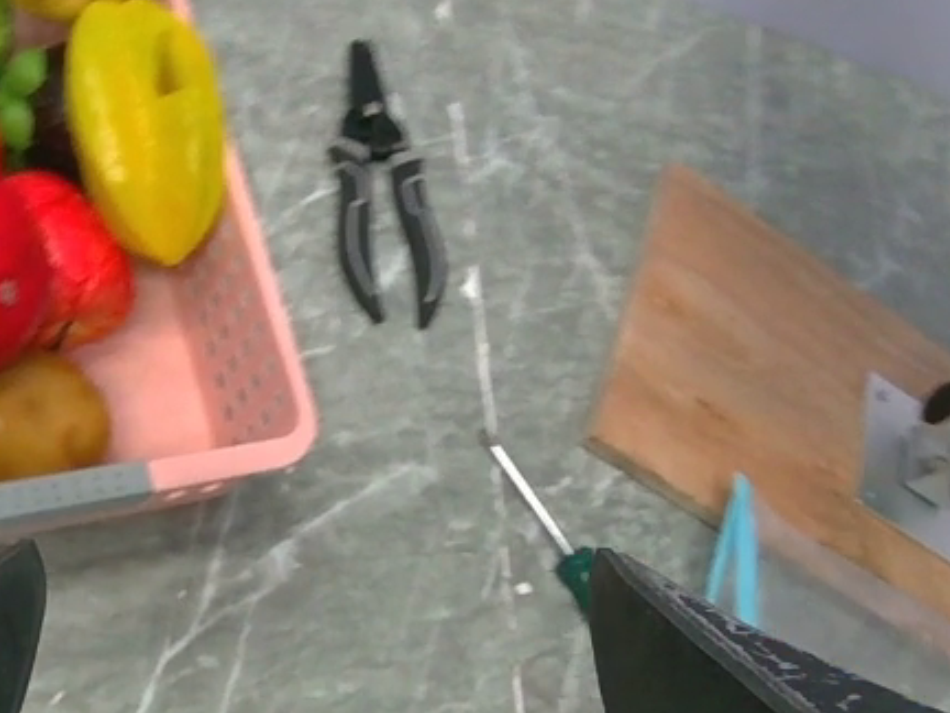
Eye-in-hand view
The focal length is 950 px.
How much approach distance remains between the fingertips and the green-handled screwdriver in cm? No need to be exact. 17 cm
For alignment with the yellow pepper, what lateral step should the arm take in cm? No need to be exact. Left by 7 cm
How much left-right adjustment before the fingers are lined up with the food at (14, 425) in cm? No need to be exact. Left by 11 cm
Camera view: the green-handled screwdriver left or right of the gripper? Right
